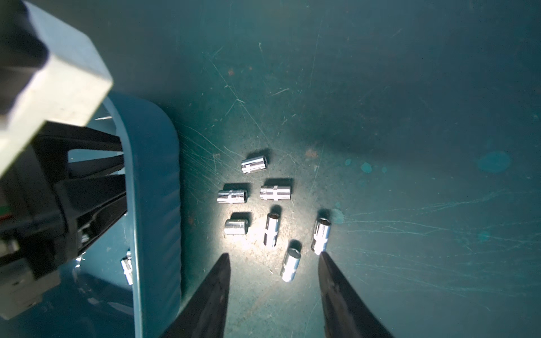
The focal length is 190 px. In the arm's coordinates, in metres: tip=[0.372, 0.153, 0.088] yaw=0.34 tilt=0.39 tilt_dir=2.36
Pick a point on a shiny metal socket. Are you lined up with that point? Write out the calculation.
Shiny metal socket: pixel (252, 164)
Going straight down, the gripper lands at: (286, 213)
Offset right in the image ≈ -0.028 m
Offset up in the image ≈ 0.042 m
Image right, in the arm's axes = (cos(yaw), sin(yaw)) = (cos(0.34), sin(0.34)) = (0.943, 0.333)
Image up, in the arm's axes = (-sin(yaw), cos(yaw)) = (-0.333, 0.943)
Move = offset right × image right + offset up × image up = -0.028 × (0.943, 0.333) + 0.042 × (-0.333, 0.943) = (-0.040, 0.030) m
Target = tip + move = (0.372, 0.153) + (-0.040, 0.030) = (0.332, 0.183) m
Length of the move = √((-0.040)² + 0.030²) = 0.050 m
Lined up (within 0.02 m)? 0.050 ≥ 0.02, so no
